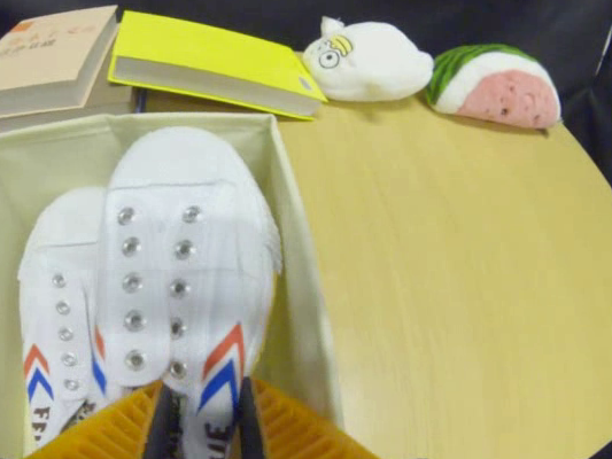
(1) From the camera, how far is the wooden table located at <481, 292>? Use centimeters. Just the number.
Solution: 34.8
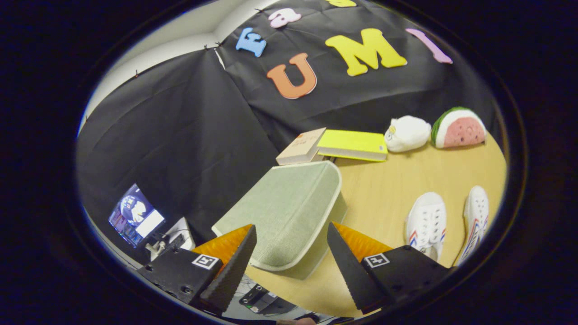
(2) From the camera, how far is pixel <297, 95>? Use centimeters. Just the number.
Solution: 80.1
